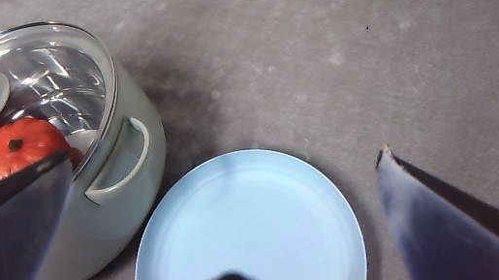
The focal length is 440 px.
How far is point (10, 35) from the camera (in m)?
0.446
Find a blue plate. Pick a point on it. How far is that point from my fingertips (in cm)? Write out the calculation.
Where the fingertips would meet: at (225, 161), depth ≈ 13.4 cm
Blue plate: at (255, 214), depth ≈ 41.3 cm
Ahead = object depth - fingertip depth = 41.3 - 13.4 = 27.9 cm
Right of the fingertips ≈ 2.8 cm
Down from the fingertips ≈ 10.4 cm
Straight-line distance = √(ahead² + right² + down²) = √(27.9² + 2.8² + 10.4²) = 29.9 cm
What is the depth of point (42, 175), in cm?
10.7
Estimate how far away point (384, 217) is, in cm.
38.5
